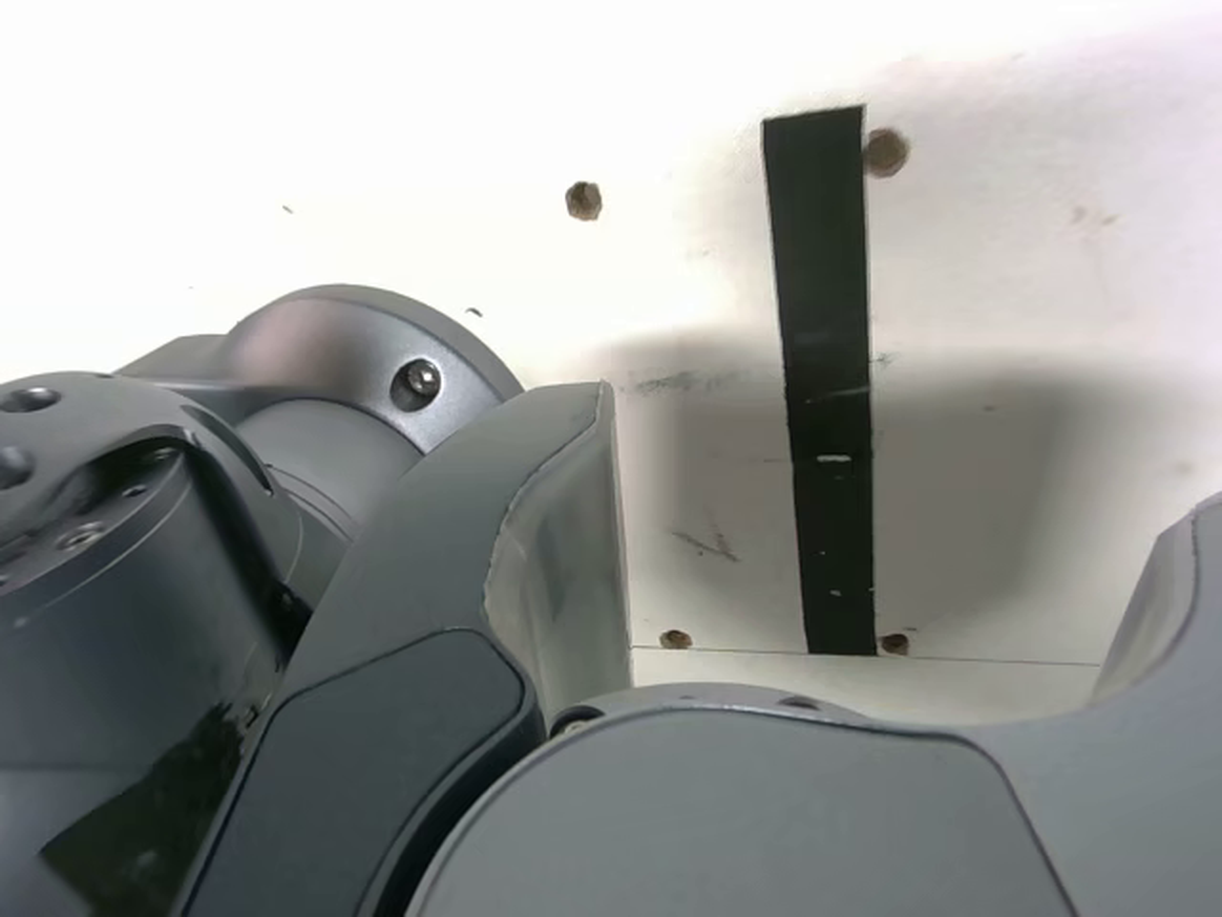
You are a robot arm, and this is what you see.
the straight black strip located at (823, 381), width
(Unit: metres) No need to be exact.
roughly 0.02 metres

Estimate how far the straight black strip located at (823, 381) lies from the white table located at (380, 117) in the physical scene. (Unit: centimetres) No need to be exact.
Roughly 12 centimetres.

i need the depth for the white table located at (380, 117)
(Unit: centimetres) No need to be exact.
The camera is 17 centimetres from the white table located at (380, 117).

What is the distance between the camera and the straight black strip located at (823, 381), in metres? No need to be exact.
0.18 metres from the camera.

